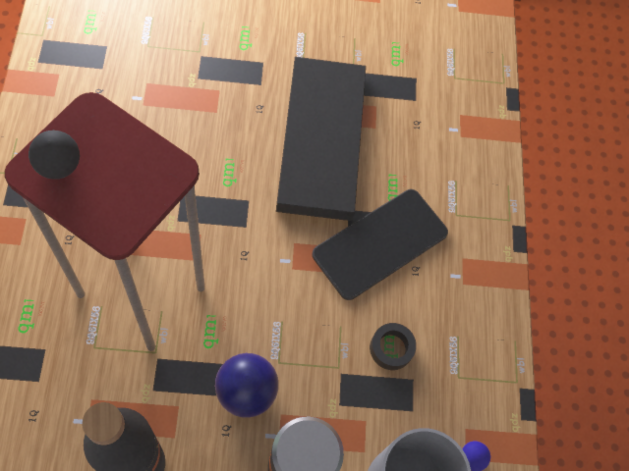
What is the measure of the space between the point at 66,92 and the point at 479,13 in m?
0.564

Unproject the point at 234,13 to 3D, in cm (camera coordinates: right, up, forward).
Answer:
(-10.7, 29.8, 107.2)

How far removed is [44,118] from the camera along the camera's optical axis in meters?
0.982

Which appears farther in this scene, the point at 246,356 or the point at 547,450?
the point at 547,450

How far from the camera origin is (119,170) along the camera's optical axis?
0.644 m

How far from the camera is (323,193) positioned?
0.947 metres

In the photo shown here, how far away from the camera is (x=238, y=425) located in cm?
85.4

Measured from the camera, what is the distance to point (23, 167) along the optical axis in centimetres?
63.8

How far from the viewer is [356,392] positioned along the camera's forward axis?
34.62 inches

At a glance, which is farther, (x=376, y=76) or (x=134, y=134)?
(x=376, y=76)

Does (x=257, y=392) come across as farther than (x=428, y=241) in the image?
No

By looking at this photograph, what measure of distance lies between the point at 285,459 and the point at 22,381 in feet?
1.036

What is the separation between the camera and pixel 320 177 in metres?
0.955

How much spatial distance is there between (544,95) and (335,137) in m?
1.180

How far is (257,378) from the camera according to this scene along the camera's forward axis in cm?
81.0

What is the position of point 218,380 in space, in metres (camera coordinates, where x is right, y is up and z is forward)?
(-0.098, -0.149, 0.822)

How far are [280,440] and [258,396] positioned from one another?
85 millimetres
